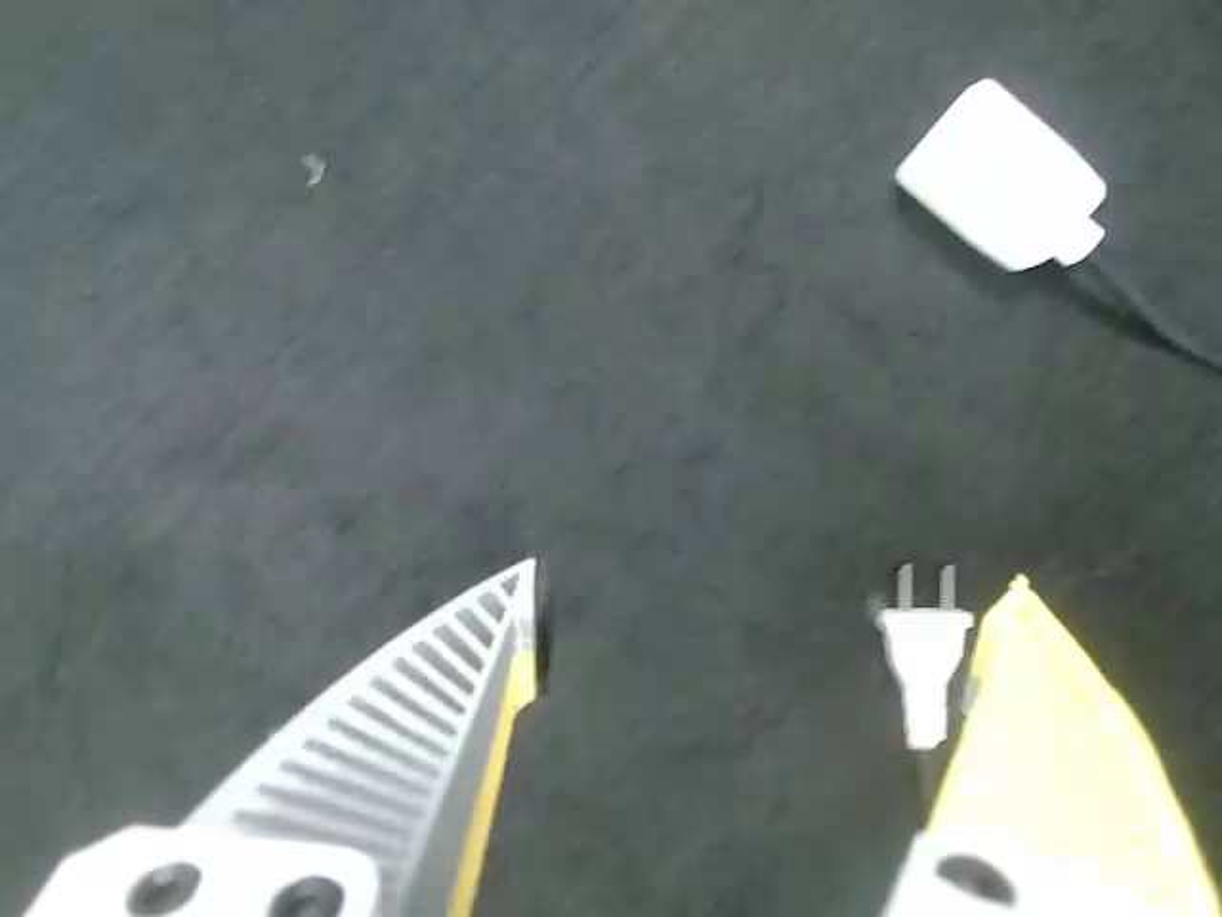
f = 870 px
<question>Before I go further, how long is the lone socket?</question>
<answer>Measured end to end, the lone socket is approximately 5.9 cm.</answer>
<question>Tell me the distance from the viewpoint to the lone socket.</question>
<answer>Seen from the camera, the lone socket lies at a depth of 24.7 cm.</answer>
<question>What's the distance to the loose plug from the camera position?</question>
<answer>From the look of it, the loose plug is 26.3 cm from the camera.</answer>
